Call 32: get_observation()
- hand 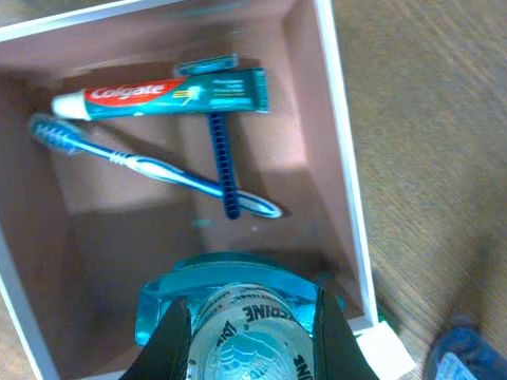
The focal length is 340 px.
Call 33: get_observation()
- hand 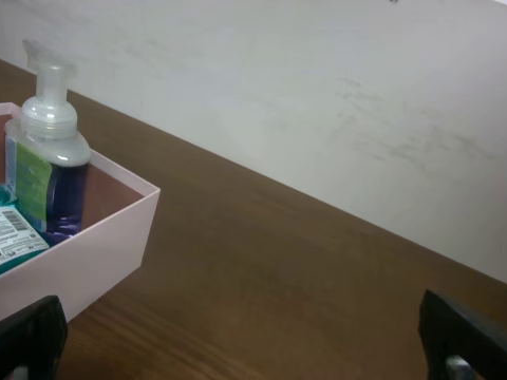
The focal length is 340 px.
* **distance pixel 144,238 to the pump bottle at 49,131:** 4.8 inches
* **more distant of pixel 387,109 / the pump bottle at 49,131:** Pixel 387,109
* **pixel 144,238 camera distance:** 12.3 inches
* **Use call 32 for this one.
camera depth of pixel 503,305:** 12.2 inches
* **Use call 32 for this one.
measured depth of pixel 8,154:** 7.7 inches
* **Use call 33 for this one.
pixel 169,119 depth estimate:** 25.5 inches
